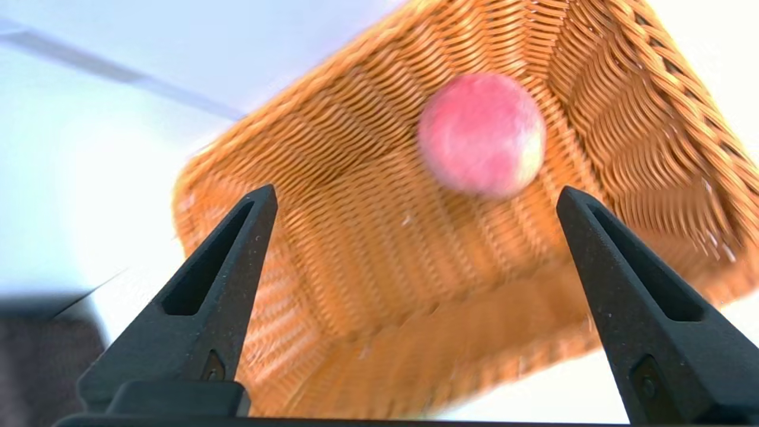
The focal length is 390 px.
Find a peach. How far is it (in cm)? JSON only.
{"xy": [482, 133], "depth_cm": 21.0}
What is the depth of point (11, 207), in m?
0.248
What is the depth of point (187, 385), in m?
0.063
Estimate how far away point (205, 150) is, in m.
0.262
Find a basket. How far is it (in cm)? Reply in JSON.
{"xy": [356, 149], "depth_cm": 28.9}
